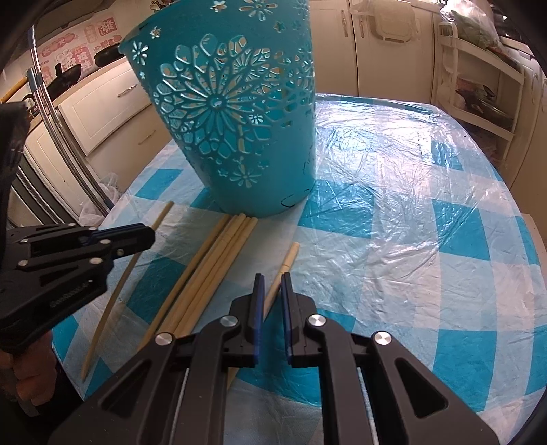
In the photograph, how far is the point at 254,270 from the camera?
14.0cm

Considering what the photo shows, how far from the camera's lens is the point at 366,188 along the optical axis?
0.17 m

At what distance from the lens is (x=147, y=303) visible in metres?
0.14

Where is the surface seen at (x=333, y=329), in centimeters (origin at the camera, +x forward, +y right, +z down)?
(7.1, 2.3, 3.8)

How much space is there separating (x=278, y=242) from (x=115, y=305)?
0.510ft

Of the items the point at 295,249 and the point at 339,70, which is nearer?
the point at 295,249

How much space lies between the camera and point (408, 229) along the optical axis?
0.439 feet

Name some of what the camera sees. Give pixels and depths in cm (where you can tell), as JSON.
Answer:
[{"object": "shelf rack", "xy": [479, 86]}, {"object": "single chopstick", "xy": [289, 257], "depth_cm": 14.0}, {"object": "table", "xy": [410, 205], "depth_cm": 14.6}]

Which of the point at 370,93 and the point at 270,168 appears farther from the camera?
the point at 370,93

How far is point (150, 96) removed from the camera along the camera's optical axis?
0.303 feet

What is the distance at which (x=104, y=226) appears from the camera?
0.21m

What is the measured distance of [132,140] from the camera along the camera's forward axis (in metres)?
0.90

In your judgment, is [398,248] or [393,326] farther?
[398,248]

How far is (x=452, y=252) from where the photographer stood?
11.2 centimetres

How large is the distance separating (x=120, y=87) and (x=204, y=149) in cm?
115.9

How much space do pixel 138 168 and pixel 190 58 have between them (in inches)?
48.97

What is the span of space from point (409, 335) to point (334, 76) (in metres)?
1.05

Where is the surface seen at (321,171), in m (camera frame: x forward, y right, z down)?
(0.191, 0.046, -0.055)
